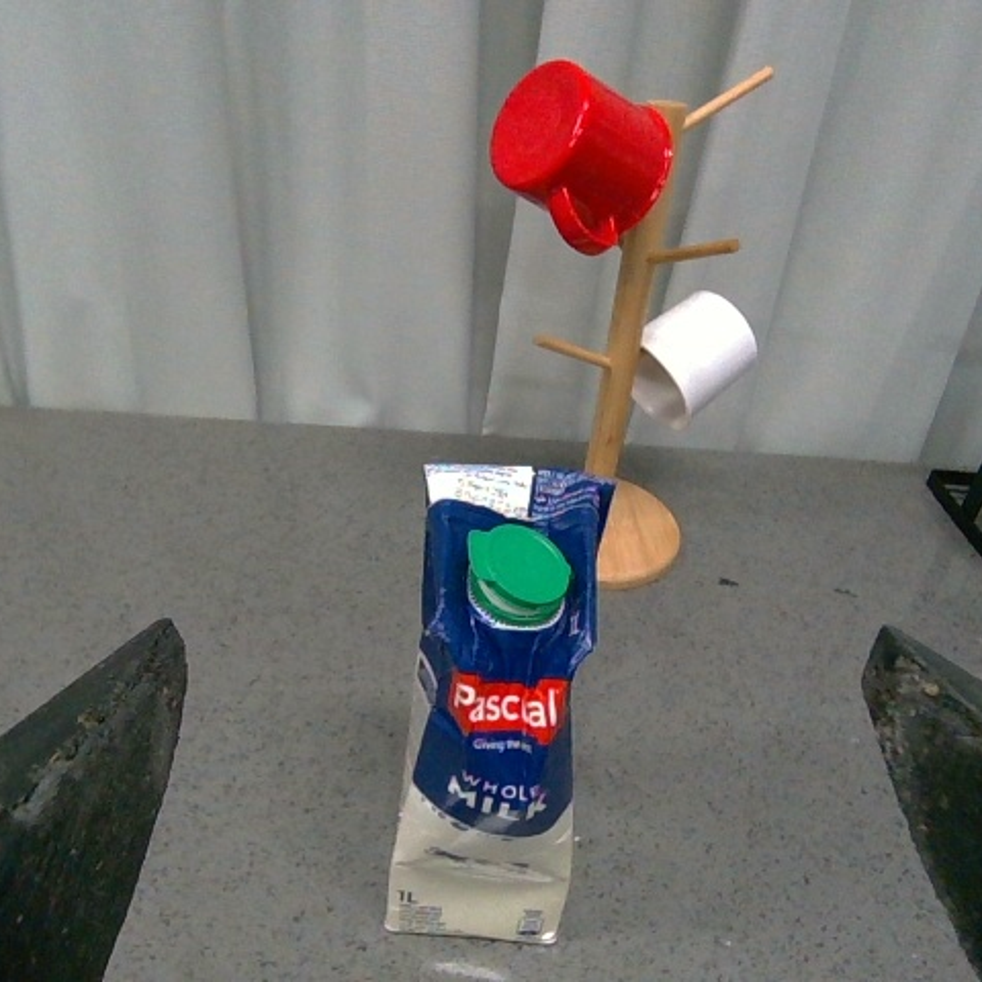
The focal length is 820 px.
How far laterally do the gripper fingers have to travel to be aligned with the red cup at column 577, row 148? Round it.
right: 5 cm

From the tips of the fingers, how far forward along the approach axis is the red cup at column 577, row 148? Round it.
34 cm

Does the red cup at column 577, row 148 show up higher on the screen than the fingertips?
yes

